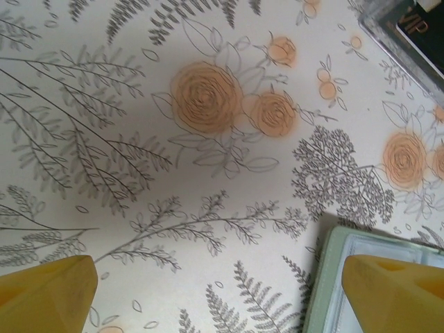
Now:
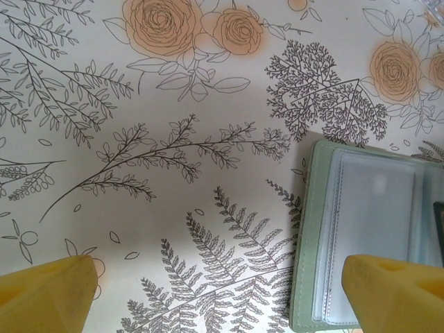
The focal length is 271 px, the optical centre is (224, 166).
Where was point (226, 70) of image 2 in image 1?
[258, 150]
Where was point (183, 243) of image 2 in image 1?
[200, 314]
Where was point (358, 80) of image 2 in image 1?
[372, 167]
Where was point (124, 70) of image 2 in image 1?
[165, 143]
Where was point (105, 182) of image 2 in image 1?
[134, 251]
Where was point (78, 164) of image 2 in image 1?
[111, 232]
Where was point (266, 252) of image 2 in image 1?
[275, 325]
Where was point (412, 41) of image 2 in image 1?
[421, 134]
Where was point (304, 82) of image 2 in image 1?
[326, 166]
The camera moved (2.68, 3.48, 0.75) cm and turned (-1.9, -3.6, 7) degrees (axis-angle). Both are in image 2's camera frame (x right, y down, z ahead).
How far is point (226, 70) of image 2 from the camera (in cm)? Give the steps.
Same point in image 1: (258, 150)
Lens distortion: small
Corrected for the turn = (258, 150) rotated by (1.9, 3.6, -7) degrees = (273, 136)
Disparity in y = 136 − 70 = 66 px
Pixels from centre = 136 − 166 = -30 px
Depth = (focal length × move down − pixels from centre × move ahead) ÷ disparity = (271 × 3.48 − (-30) × 0.75) ÷ 66 = (943.08 − (-22.5)) ÷ 66 = 965.58 ÷ 66 = 14.6 cm
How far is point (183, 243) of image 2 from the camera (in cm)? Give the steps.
Same point in image 1: (200, 314)
Lens distortion: small
Corrected for the turn = (200, 314) rotated by (1.9, 3.6, -7) degrees = (235, 303)
Disparity in y = 303 − 243 = 60 px
Pixels from centre = 303 − 166 = 137 px
Depth = (focal length × move down − pixels from centre × move ahead) ÷ disparity = (271 × 3.48 − 137 × 0.75) ÷ 60 = (943.08 − 102.75) ÷ 60 = 840.33 ÷ 60 = 14.0 cm
